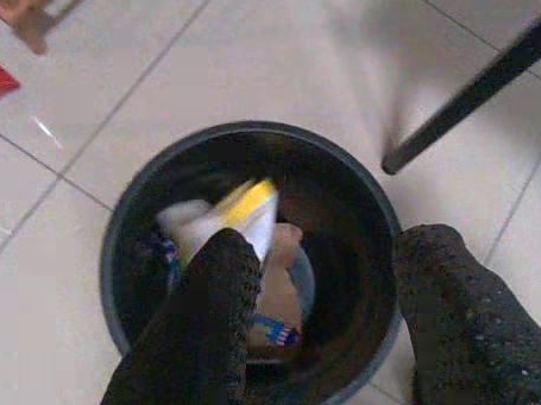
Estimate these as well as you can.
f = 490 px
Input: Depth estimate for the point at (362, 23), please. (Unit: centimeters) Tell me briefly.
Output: The point at (362, 23) appears at a camera distance of 74.0 cm.
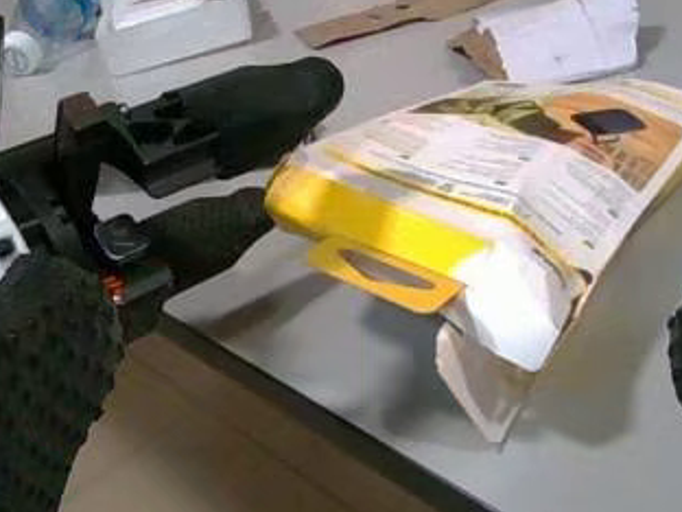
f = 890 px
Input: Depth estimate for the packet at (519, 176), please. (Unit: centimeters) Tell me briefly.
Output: The packet at (519, 176) appears at a camera distance of 29.0 cm.
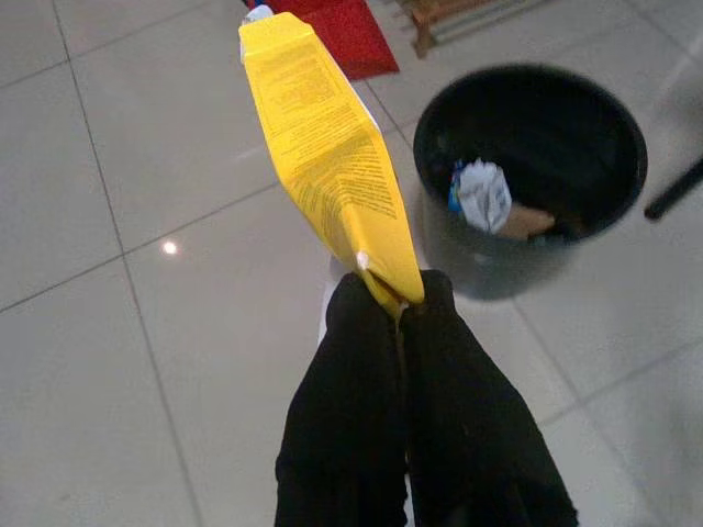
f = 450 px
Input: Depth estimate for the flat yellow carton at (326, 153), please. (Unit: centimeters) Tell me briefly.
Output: The flat yellow carton at (326, 153) appears at a camera distance of 12.1 cm.
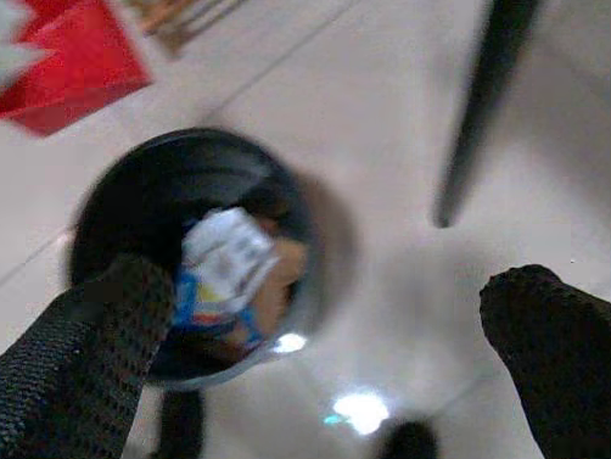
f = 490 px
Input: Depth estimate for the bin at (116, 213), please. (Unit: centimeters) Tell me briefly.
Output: The bin at (116, 213) appears at a camera distance of 53.5 cm.
